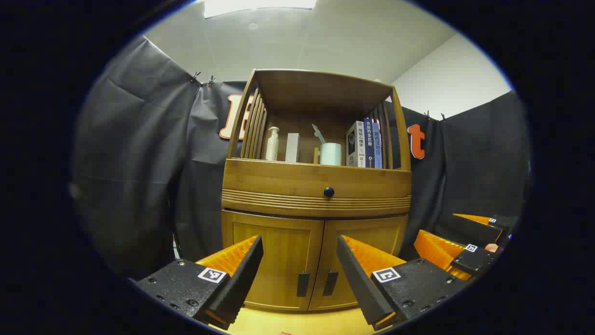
Tell me how far into the scene the surface at (174,140) sits, measured from the camera. (Unit: centimetres) A rough figure will do. Answer in JSON.
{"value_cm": 57}
Tell me how far into the scene the surface at (232,146) sits, measured from the camera. (Unit: centimetres) A rough figure will do. Answer in JSON.
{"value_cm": 43}
Tell me how far into the scene the surface at (429,179) sits, measured from the camera. (Unit: centimetres) A rough figure will do. Answer in JSON.
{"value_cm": 76}
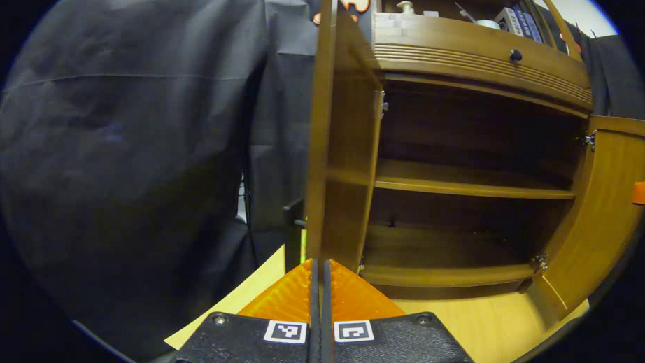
Tell me how far into the scene the surface at (248,134) sits, measured from the camera. (Unit: centimetres) A rough figure will do. Answer in JSON.
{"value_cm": 65}
Tell me how far into the scene the surface at (473,70) sits, measured from the camera. (Unit: centimetres) A rough figure will do. Answer in JSON.
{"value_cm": 28}
Tell me how far into the scene the surface at (401,299) sits, measured from the camera. (Unit: centimetres) A rough figure will do. Answer in JSON.
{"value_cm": 50}
